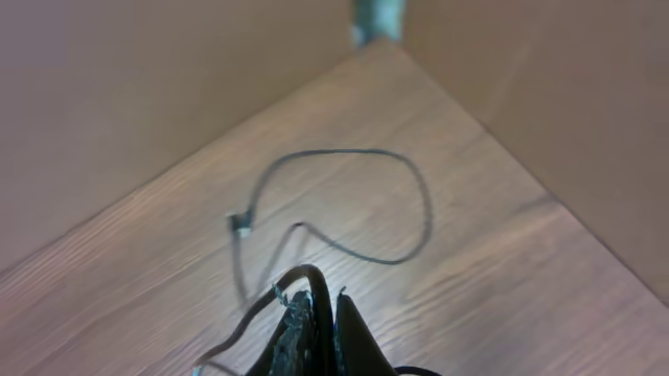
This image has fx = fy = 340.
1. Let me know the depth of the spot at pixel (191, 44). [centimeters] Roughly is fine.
About 42 cm.
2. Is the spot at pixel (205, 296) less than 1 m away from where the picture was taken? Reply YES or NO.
YES.
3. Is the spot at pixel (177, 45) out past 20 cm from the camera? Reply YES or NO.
YES.
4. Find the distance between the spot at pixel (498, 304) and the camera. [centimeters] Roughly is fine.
About 44 cm.
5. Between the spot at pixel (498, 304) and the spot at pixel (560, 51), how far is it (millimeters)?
About 307 mm.
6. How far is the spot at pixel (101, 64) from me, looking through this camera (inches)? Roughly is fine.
About 15 in.
